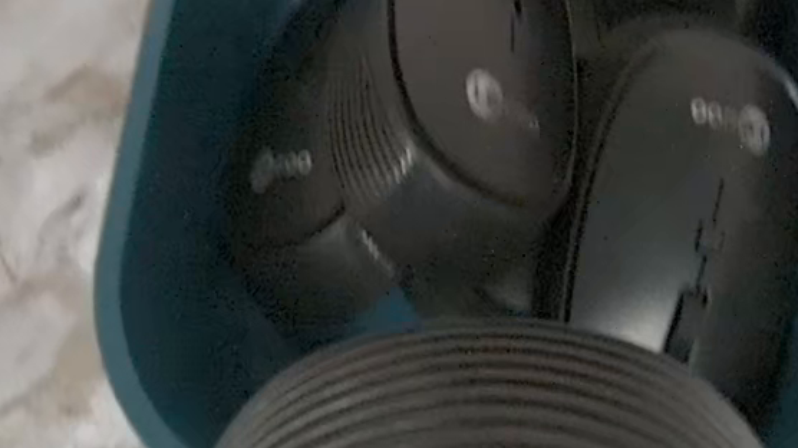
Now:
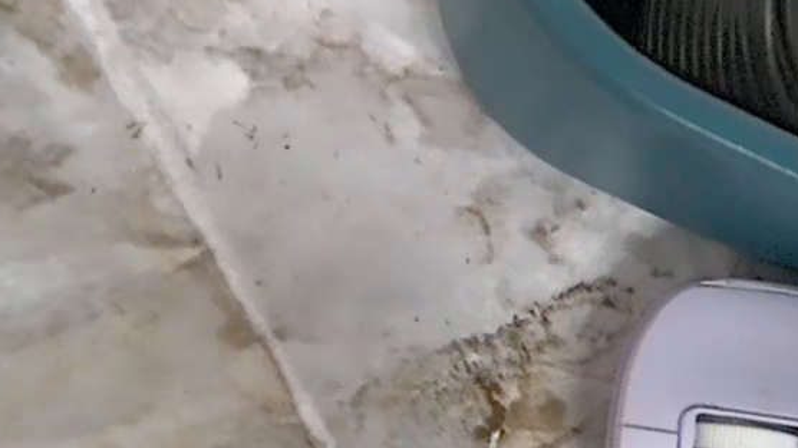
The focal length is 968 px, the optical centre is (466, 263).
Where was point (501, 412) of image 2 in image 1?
out of view
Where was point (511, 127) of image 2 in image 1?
out of view
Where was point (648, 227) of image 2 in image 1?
out of view
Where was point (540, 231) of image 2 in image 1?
out of view
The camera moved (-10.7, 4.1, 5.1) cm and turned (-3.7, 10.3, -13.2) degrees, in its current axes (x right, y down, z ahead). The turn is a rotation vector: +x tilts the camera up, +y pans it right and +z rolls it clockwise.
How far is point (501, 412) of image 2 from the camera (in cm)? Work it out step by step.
Match in image 1: out of view, so can't triangulate
Estimated depth ≈ 18.6 cm
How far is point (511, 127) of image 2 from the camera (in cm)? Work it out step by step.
Match in image 1: out of view, so can't triangulate
Estimated depth ≈ 18.0 cm
